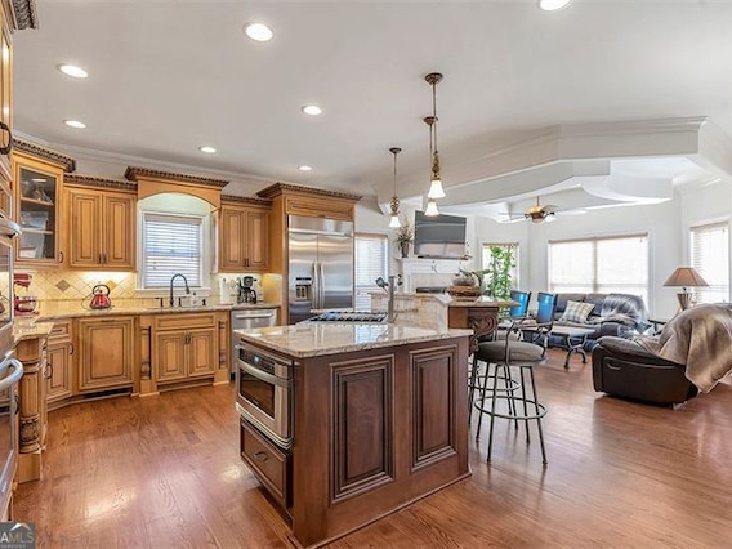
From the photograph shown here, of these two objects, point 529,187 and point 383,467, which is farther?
point 529,187

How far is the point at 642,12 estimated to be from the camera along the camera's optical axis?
7.06 ft

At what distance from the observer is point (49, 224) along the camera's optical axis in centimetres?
386

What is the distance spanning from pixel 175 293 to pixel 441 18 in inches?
167

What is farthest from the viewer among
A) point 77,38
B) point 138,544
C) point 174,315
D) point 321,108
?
point 174,315

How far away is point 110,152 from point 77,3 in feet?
9.21

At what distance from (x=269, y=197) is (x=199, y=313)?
6.04 ft

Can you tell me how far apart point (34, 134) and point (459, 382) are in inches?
185

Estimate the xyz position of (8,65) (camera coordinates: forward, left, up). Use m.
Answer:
(1.73, 1.54, 0.90)

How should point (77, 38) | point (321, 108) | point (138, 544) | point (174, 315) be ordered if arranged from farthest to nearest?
1. point (174, 315)
2. point (321, 108)
3. point (77, 38)
4. point (138, 544)

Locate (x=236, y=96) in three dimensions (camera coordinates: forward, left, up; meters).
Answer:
(3.17, 1.03, 1.41)

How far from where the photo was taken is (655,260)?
6.73 metres

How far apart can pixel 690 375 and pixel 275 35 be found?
14.4 feet

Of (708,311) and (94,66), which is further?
(708,311)

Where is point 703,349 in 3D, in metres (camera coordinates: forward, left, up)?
(3.63, -3.07, -0.69)

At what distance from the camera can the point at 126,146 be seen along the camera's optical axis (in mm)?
4356

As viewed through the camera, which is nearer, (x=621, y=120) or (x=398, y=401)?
(x=398, y=401)

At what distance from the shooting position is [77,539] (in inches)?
75.1

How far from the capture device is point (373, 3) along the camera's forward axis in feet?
6.88

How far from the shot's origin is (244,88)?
9.97 ft

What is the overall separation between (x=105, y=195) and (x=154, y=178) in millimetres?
526

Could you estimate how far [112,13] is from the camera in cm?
220

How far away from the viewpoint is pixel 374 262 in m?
6.64
